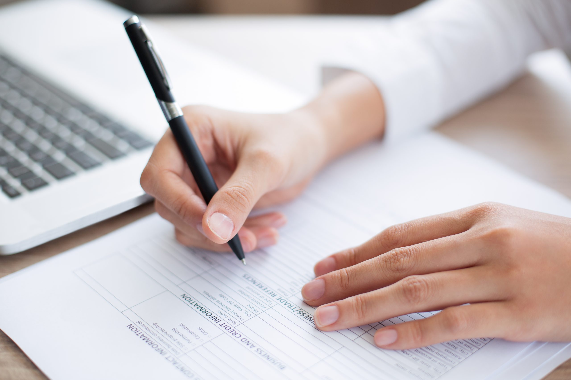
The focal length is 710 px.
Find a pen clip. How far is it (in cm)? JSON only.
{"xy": [156, 58], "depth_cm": 35.0}
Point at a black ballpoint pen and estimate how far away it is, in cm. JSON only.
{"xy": [174, 115], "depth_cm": 35.8}
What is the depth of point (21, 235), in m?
0.354
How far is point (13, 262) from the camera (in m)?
0.358
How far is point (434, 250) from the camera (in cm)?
32.1
